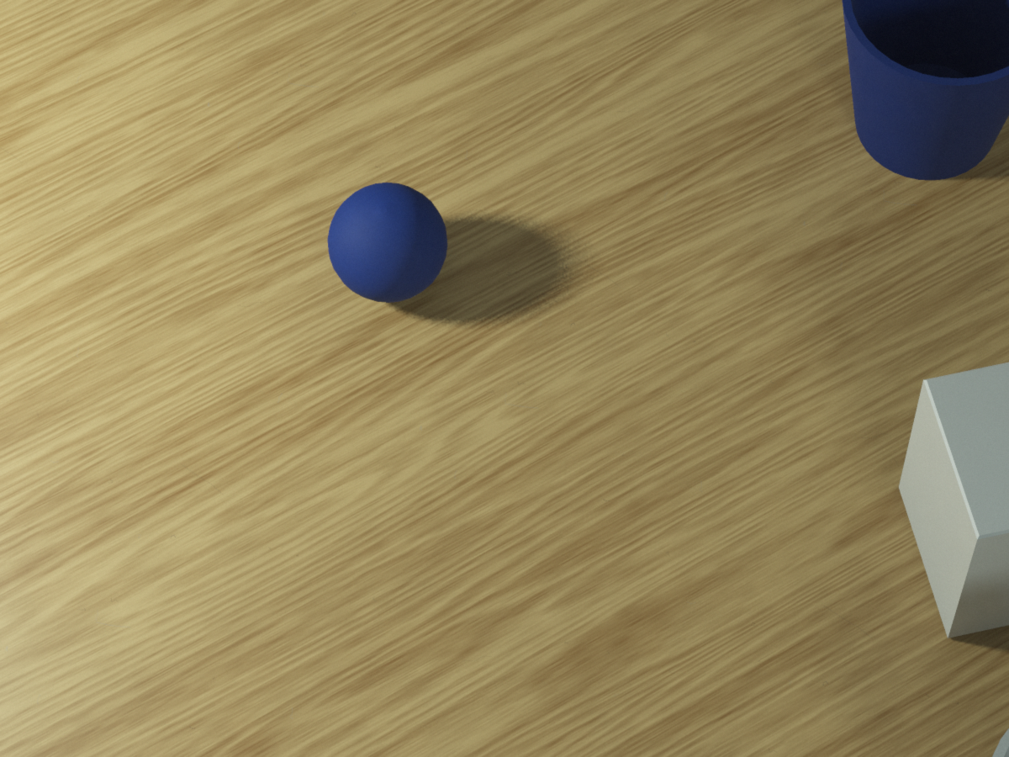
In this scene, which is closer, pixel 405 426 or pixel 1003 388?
pixel 1003 388

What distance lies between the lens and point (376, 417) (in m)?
0.947

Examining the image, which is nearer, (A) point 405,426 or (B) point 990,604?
(B) point 990,604

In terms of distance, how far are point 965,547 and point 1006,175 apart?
19.4 centimetres

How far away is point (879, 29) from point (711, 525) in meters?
0.200

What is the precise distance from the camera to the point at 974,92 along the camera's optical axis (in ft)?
3.026

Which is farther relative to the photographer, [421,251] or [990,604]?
[421,251]

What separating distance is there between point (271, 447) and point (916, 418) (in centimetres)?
22.6

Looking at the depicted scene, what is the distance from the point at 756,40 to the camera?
40.21 inches

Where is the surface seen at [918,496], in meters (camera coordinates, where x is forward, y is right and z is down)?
(0.900, 0.139, 0.040)

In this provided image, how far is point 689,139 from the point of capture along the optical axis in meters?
1.000

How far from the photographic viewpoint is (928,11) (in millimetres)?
988

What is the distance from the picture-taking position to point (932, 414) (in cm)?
85.7

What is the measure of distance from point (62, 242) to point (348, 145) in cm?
11.2

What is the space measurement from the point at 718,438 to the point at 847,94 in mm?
155

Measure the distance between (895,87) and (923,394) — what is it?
12.6cm

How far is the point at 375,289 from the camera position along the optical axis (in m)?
0.945

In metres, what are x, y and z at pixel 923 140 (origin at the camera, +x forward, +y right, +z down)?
(0.958, 0.150, -0.085)

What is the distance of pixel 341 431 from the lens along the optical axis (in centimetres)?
94.5

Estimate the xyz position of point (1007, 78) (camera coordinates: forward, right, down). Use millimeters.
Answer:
(921, 173, -103)

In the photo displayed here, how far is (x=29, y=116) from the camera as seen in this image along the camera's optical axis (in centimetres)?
101.3
